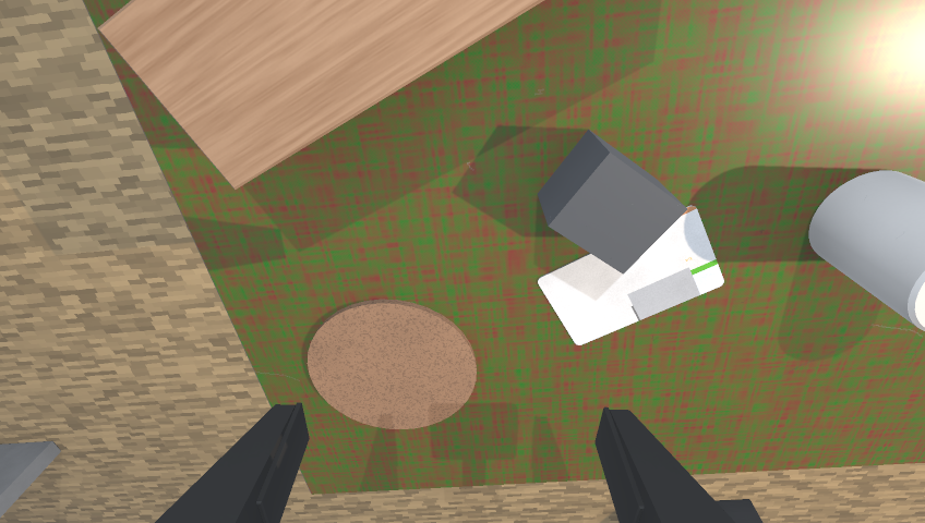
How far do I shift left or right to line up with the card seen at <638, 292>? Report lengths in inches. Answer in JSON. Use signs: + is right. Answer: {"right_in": 4}
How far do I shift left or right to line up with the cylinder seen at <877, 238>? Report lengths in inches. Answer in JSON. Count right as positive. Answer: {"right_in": 7}
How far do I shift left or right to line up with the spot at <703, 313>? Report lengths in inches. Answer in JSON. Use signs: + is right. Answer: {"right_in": 5}
